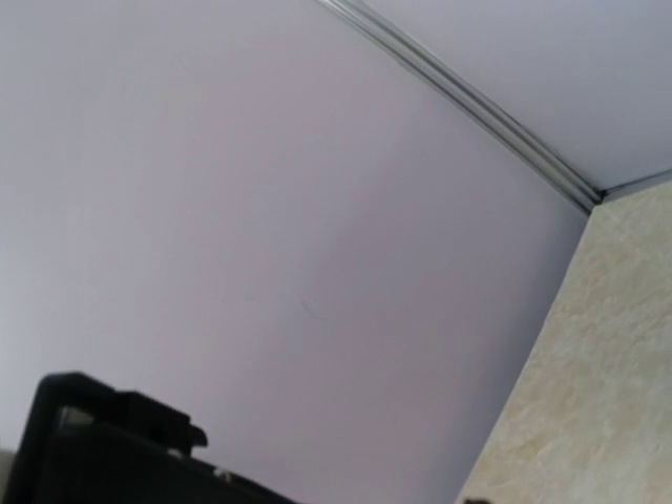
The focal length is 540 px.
Camera distance of the spot at pixel 315,419? Approximately 26.3 in.
Camera distance of the spot at pixel 569,85? Approximately 26.9 in.
Camera distance of the spot at pixel 639,225? Approximately 26.1 in.
